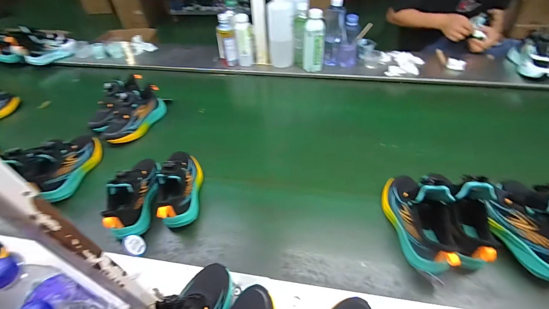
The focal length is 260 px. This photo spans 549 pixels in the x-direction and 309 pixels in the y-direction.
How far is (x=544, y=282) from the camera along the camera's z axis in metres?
0.462

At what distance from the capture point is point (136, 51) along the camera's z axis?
3.791 ft

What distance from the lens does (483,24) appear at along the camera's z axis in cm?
105.6

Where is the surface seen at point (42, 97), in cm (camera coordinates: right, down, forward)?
(-84.7, -21.0, 98.7)

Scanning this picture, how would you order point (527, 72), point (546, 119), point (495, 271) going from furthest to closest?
point (546, 119)
point (527, 72)
point (495, 271)

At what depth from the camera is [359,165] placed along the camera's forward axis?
1.081 metres

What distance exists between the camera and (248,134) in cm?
111.8

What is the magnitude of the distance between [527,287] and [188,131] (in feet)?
3.250

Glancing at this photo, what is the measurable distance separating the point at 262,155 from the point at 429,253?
2.518 ft

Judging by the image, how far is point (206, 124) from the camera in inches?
40.50

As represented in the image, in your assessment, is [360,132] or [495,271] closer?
[495,271]

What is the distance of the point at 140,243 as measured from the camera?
0.555 meters

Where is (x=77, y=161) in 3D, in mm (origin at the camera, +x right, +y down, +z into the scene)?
(-504, 20, 684)

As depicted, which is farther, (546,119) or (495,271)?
(546,119)

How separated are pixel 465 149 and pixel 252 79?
0.810m

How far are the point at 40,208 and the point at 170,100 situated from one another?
0.753 m

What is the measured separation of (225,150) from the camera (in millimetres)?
1080

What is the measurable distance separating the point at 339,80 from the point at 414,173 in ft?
1.491

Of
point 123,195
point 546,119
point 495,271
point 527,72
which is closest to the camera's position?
point 495,271

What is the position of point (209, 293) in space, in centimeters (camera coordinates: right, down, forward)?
(-10.5, 22.5, 42.3)

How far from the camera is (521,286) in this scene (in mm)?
469

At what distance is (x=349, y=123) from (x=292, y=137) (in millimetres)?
244

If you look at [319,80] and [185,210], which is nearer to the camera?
[185,210]
